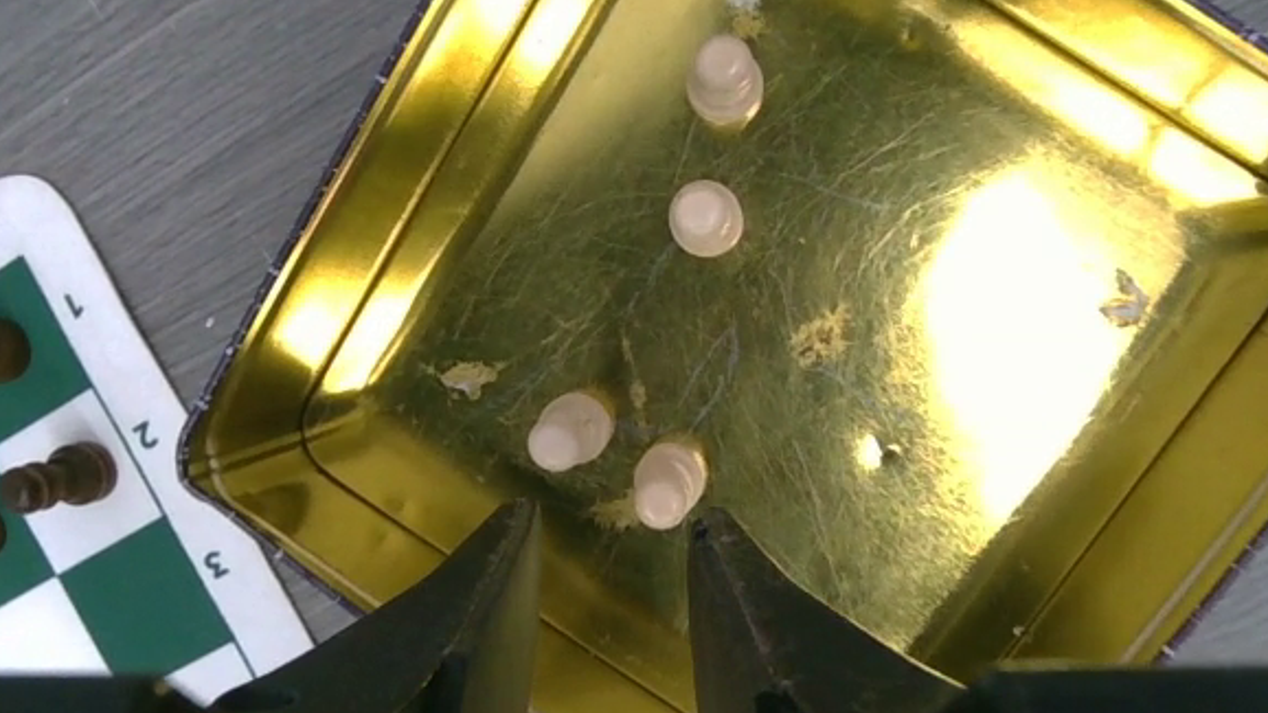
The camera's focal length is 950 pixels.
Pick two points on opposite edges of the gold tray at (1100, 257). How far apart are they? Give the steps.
Actual size ≈ 17.0 cm
Opposite edges: (392, 66), (1212, 588)
Size in the image = √((1212 − 392)² + (588 − 66)²) = 972 px
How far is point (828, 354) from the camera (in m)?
0.21
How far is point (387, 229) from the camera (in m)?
0.21
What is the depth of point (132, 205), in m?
0.23
